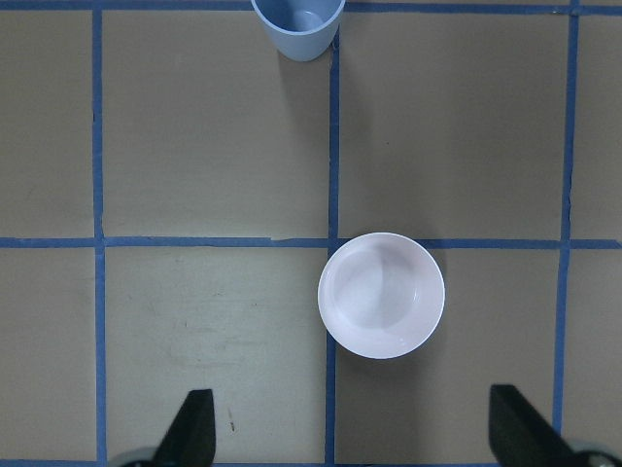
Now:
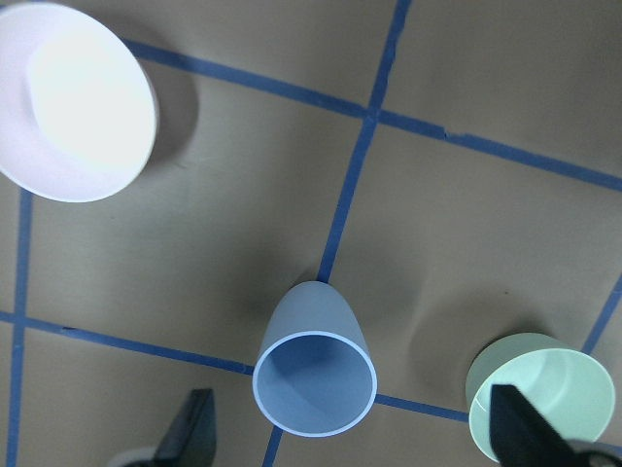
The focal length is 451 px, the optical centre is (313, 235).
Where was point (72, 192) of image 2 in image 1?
[390, 349]
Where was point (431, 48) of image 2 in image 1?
[592, 192]
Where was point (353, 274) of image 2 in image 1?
[582, 362]
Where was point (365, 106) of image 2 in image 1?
[559, 240]
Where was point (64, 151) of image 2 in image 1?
[362, 322]
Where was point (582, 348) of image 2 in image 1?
out of view
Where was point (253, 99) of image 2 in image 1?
[483, 255]
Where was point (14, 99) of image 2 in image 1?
[331, 296]
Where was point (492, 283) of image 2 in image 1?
out of view
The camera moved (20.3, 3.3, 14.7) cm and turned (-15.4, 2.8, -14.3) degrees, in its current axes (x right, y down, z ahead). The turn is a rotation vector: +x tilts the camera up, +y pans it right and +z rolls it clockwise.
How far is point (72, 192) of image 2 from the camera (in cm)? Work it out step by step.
In image 1: (390, 349)
Lens distortion: small
Without the rotation = (390, 349) rotated by (15.4, -2.8, 14.3) degrees = (351, 238)
Parallax in x = 351 - 72 = 279 px
Pixels from centre = 351 - 313 = 38 px
Depth = (focal length * move right - pixels from centre * move ahead) / parallax = (451 * 20.3 - 38 * 14.7) / 279 = (9155.3 - 558.6) / 279 = 8596.7 / 279 = 30.8 cm
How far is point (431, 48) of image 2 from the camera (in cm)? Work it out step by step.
In image 1: (592, 192)
Lens distortion: small
Without the rotation = (592, 192) rotated by (15.4, -2.8, 14.3) degrees = (590, 139)
Parallax in x = 590 - 431 = 159 px
Pixels from centre = 590 - 313 = 277 px
Depth = (focal length * move right - pixels from centre * move ahead) / parallax = (451 * 20.3 - 277 * 14.7) / 159 = (9155.3 - 4071.9) / 159 = 5083.4 / 159 = 32.0 cm
